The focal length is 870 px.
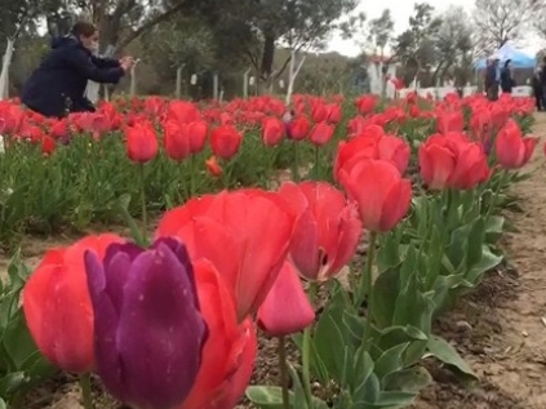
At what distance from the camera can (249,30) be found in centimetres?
2826

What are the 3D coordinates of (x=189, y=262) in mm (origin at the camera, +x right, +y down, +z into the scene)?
(-51, 35, 531)

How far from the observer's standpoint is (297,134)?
129 inches

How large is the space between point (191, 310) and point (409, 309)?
52.5 inches

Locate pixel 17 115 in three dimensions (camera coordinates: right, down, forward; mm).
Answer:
(-1071, -373, 3668)

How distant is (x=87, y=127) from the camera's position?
13.2 ft

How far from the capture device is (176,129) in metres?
2.55

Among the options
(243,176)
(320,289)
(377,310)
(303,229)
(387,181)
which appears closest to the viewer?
(303,229)

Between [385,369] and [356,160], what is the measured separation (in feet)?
1.34

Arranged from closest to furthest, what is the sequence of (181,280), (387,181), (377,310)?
(181,280) < (387,181) < (377,310)

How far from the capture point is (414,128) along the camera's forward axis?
273 inches

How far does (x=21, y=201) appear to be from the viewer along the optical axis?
12.0 ft

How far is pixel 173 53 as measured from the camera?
3323 centimetres

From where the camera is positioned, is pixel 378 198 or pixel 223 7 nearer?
pixel 378 198

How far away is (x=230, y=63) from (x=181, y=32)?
354 cm

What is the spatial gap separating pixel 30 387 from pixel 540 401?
114cm

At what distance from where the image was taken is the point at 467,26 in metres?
63.2

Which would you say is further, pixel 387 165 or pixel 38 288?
pixel 387 165

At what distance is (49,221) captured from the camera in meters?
3.87

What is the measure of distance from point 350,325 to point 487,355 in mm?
739

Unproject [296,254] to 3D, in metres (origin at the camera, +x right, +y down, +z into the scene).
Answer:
(0.03, 0.06, 0.99)

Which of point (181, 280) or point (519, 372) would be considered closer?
point (181, 280)

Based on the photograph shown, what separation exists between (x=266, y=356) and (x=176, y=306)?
1493 mm
